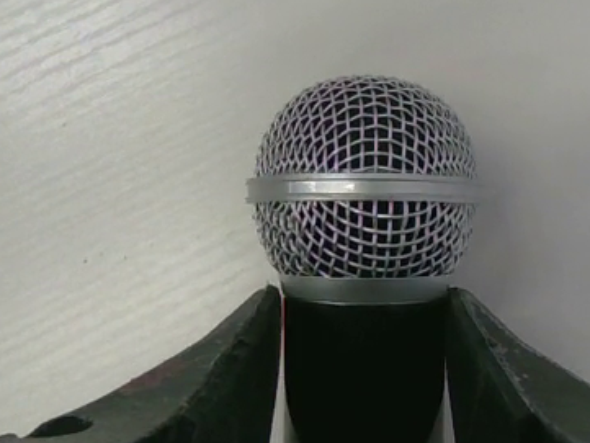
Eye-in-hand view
What distance is the microphone from the camera at? (in cm) -> 12.0 cm.
